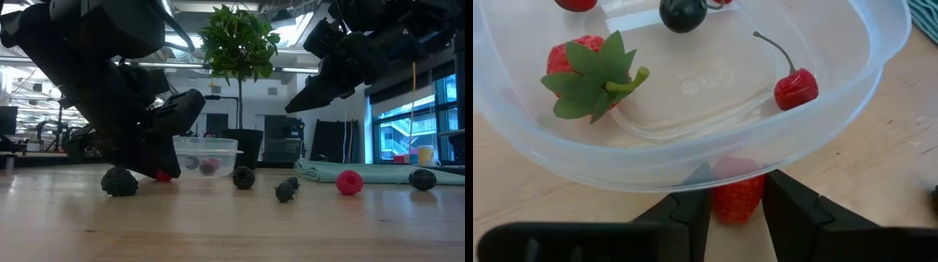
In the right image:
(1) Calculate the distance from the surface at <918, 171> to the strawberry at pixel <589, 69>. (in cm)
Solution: 16.0 centimetres
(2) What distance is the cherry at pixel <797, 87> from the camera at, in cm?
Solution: 11.3 centimetres
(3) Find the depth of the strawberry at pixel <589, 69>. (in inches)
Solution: 3.3 inches
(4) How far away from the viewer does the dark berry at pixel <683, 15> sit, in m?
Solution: 0.118 metres
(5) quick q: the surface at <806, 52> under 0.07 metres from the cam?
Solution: no
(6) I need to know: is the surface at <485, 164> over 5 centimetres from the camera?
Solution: yes
